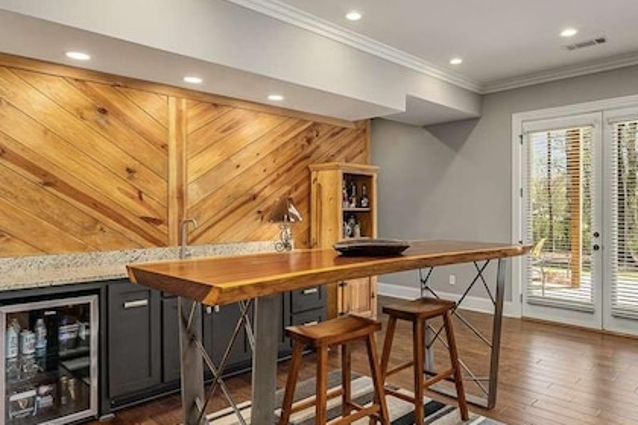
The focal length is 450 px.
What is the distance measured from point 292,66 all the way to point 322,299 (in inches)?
83.0

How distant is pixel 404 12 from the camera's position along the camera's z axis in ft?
11.7

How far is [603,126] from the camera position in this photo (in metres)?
4.64

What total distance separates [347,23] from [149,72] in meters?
1.63

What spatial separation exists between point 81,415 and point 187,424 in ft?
4.34

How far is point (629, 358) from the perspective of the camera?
3.86 m

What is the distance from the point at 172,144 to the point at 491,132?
3.80 meters

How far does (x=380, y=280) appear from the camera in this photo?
6905mm

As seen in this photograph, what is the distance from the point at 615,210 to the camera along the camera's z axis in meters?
4.55

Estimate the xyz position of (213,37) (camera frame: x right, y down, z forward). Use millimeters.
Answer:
(-716, -1211, 3165)

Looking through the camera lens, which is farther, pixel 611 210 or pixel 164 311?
pixel 611 210

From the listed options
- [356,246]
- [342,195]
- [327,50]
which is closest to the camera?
[356,246]

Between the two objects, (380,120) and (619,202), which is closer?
(619,202)

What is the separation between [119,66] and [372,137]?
4.39 m

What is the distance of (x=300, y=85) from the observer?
12.2ft

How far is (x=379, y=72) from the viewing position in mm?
4361

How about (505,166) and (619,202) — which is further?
(505,166)

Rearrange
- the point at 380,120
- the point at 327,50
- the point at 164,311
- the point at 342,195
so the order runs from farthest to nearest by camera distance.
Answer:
the point at 380,120 > the point at 342,195 > the point at 327,50 > the point at 164,311

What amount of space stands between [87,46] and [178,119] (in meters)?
1.22

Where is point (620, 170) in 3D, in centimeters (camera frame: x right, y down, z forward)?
(319, -44, 454)

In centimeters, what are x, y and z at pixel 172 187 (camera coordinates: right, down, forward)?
(-127, -22, 406)

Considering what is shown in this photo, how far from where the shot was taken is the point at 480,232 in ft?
18.7

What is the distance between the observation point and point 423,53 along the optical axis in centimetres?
449
